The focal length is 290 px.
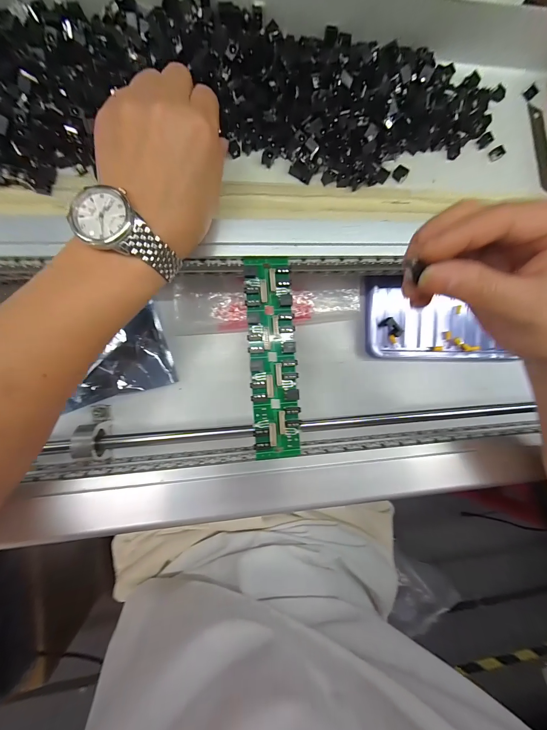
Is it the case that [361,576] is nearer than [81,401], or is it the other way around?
[81,401]

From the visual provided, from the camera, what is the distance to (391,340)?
0.375 m

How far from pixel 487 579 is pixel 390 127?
4.206ft

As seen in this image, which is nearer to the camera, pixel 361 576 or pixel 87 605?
pixel 361 576

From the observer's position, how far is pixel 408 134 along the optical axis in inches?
10.80

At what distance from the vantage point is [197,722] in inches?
7.34

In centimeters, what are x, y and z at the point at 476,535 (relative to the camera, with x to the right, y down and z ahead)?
(63.1, 53.0, 91.8)

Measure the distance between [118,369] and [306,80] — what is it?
0.337 metres

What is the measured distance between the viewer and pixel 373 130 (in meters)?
0.267

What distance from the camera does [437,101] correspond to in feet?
0.870

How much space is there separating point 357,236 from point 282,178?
8.6cm

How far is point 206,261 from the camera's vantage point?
271mm

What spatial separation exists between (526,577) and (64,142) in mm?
1356

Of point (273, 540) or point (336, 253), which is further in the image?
point (273, 540)

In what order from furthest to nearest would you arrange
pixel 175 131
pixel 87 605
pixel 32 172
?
pixel 87 605 > pixel 32 172 > pixel 175 131

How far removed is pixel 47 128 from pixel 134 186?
11.5cm

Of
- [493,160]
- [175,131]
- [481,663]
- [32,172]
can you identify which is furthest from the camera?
[481,663]

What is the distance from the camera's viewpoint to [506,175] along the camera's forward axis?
11.71 inches

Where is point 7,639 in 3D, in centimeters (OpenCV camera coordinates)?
(-40.5, 41.8, 44.9)

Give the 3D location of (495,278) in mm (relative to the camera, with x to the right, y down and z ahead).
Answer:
(112, -44, 149)

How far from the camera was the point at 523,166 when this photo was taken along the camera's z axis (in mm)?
303

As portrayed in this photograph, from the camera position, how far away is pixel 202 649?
0.230m

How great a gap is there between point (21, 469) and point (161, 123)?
240 mm
